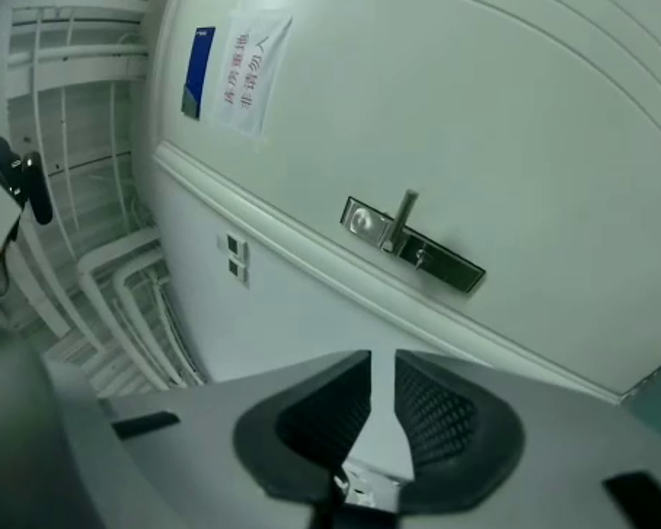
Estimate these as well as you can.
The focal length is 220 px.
Could you estimate how far point (264, 110) is from the camera? No need to be exact. Answer: around 49cm
quick q: point (551, 77) under 9cm from the cam? True or false? Answer: false
Which is at a greater distance from the camera, point (500, 120) or point (208, 316)? Answer: point (208, 316)
Point (395, 172) or point (309, 284): which one is nearer the camera? Answer: point (395, 172)
Point (251, 184) — depth? No need to be exact. Answer: around 63cm
